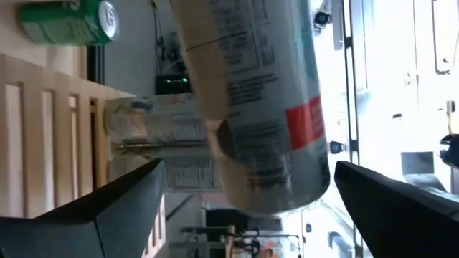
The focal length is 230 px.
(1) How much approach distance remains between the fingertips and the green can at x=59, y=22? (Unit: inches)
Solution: 10.4
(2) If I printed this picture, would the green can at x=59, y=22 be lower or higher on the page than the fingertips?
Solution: Higher
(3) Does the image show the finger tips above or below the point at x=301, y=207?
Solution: Above
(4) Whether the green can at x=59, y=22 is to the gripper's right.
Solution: No
